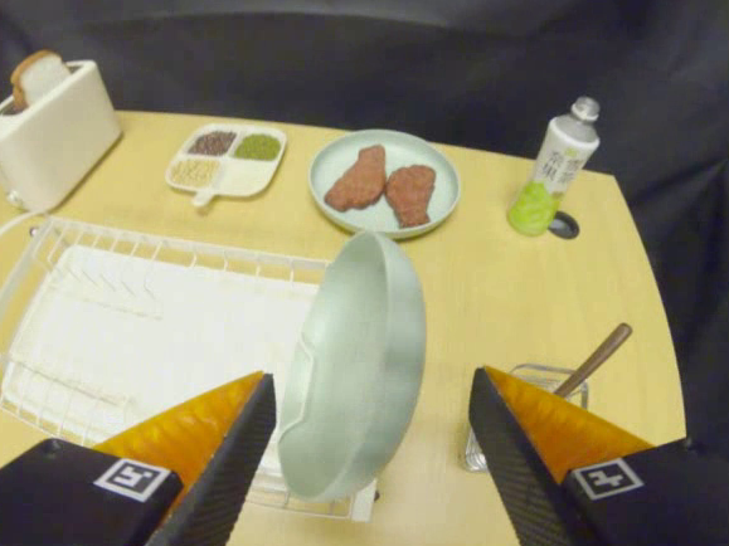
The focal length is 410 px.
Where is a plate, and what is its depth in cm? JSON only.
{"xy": [407, 146], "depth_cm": 63.0}
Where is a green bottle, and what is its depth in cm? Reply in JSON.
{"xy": [569, 146], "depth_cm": 42.3}
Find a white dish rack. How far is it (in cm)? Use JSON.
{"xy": [139, 316], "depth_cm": 38.2}
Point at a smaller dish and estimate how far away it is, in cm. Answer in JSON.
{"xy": [228, 159], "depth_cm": 57.9}
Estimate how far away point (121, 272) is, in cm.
41.7
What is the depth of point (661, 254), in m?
0.884
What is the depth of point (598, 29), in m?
0.541
